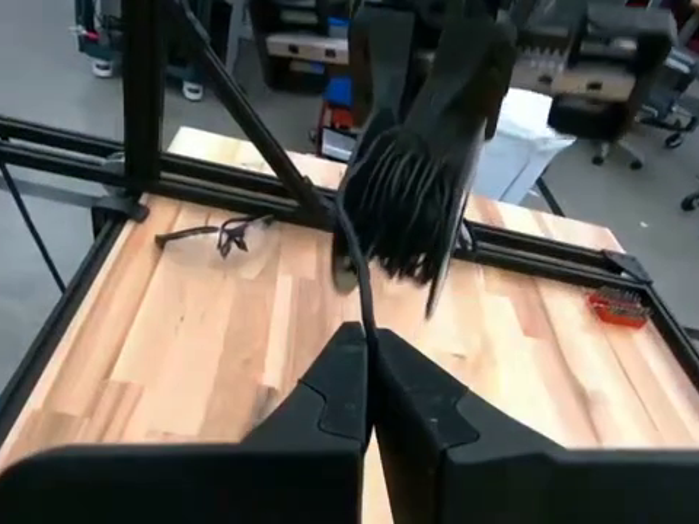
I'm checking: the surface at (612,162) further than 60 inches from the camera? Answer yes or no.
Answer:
Yes
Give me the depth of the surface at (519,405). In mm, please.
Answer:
About 503 millimeters.
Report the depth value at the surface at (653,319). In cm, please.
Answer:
Maybe 68.7 centimeters.
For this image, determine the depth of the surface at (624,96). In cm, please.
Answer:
Roughly 20.7 centimeters.
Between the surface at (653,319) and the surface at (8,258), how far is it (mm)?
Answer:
1581 millimeters or so.
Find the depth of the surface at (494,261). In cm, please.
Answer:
About 67.3 centimeters.
